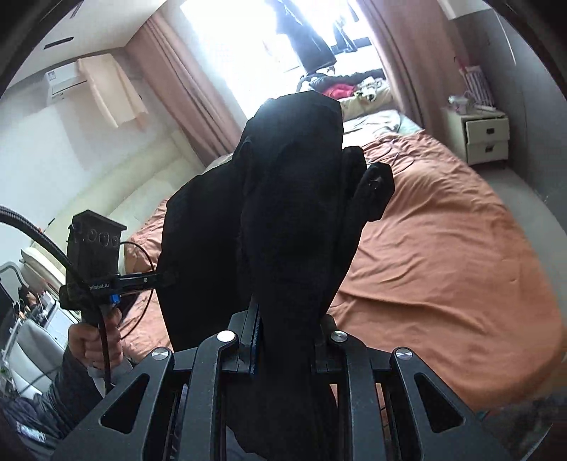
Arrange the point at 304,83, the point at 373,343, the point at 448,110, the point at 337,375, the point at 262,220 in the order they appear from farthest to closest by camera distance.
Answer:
the point at 304,83, the point at 448,110, the point at 373,343, the point at 262,220, the point at 337,375

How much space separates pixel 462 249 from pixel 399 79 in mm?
1341

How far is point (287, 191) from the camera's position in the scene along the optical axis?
84mm

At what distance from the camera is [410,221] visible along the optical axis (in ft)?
1.25

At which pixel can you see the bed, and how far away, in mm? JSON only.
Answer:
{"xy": [443, 248], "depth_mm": 300}

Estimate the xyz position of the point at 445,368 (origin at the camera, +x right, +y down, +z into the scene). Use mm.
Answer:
(188, 146, 174)

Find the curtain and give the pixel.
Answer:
(408, 53)

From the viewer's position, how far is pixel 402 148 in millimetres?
589

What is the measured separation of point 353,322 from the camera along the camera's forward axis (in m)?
0.29

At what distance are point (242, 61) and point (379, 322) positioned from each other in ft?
6.92

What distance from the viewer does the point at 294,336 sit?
0.08 meters

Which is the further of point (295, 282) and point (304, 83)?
point (304, 83)

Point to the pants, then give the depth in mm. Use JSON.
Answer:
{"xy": [293, 199], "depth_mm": 83}

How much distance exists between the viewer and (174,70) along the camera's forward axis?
1070mm

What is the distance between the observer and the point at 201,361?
62 mm

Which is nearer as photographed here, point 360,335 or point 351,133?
point 360,335

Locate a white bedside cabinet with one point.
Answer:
(486, 138)

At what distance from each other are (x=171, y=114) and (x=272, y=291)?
174.2 cm

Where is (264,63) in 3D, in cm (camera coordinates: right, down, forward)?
(-15.7, -154.4, 148.0)

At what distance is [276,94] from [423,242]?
1865 mm

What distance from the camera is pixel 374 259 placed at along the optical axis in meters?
0.35
